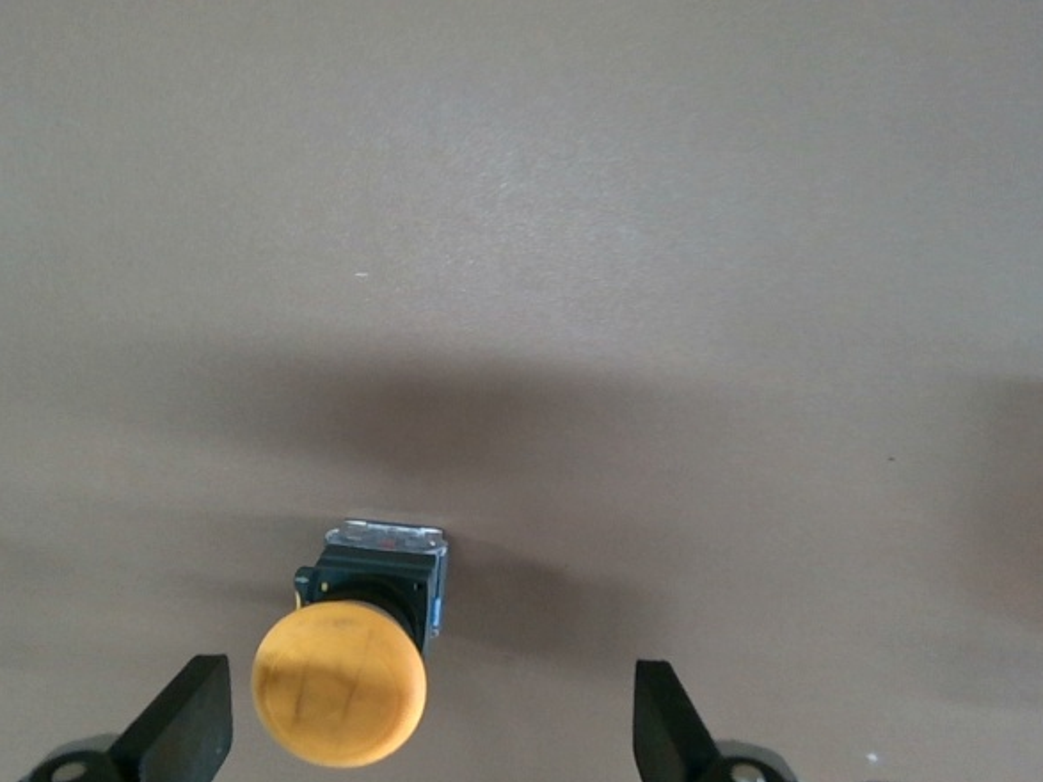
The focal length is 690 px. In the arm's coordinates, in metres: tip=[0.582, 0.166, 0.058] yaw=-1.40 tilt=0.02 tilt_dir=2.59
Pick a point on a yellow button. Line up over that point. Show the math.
Yellow button: at (340, 686)
Where the gripper would land: (438, 677)
Gap right in the picture: about -0.020 m
Gap up in the picture: about 0.007 m
Picture right, in the arm's axes = (cos(yaw), sin(yaw)) = (cos(-1.40), sin(-1.40)) = (0.170, -0.985)
Picture up, in the arm's axes = (-sin(yaw), cos(yaw)) = (0.985, 0.170)
Move = gap right * picture right + gap up * picture up = -0.020 * (0.170, -0.985) + 0.007 * (0.985, 0.170) = (0.003, 0.021) m
Goal = tip + move = (0.582, 0.166) + (0.003, 0.021) = (0.585, 0.187) m
Distance to move = sqrt(0.003^2 + 0.021^2) = 0.021 m
Lined up before the move (within 0.02 m)? 0.021 >= 0.02, so no
